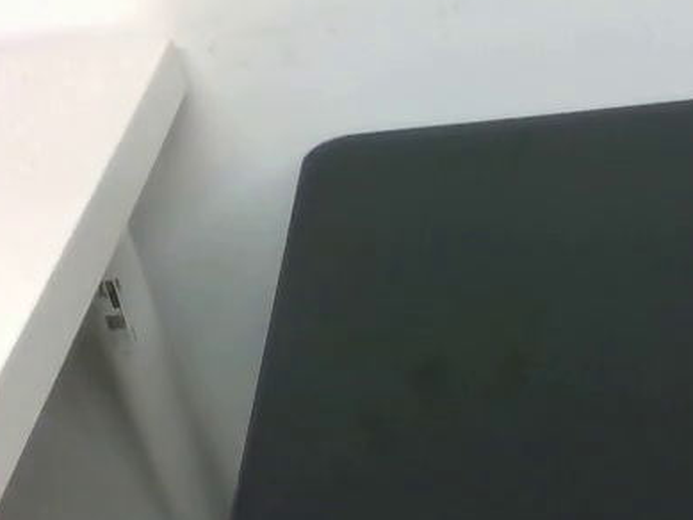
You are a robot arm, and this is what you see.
The estimated depth of the table at (547, 330) from the camera is 0.500 metres.
The table at (547, 330) lies at a distance from the point at (567, 308) of about 0.018 metres.
In terms of distance to the camera, between the point at (497, 205) and the point at (567, 308) the larger belongs to the point at (497, 205).
The point at (18, 132) lies at roughly 0.640 metres from the camera.
The actual distance between the point at (18, 132) and the point at (198, 212) is close to 0.146 metres.
Ranking the point at (684, 262) and the point at (48, 63) by depth, the farther comes out as the point at (48, 63).
Measured from the camera, the point at (599, 301) is 0.512 metres away.
